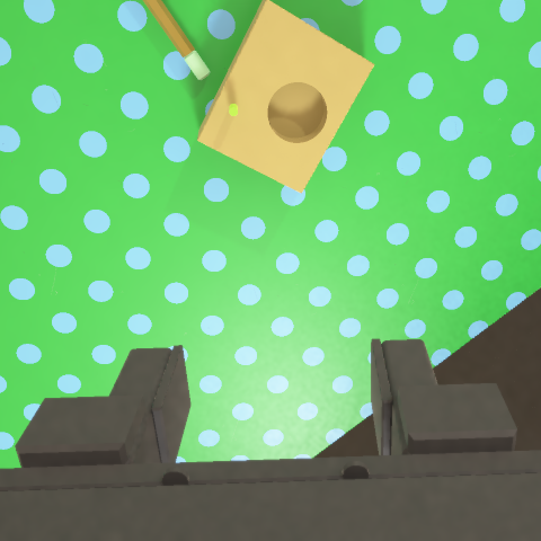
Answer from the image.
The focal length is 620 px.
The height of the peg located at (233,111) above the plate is 11 millimetres.
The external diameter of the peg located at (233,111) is 4 millimetres.
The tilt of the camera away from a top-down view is 25°.
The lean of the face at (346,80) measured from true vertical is 90°.
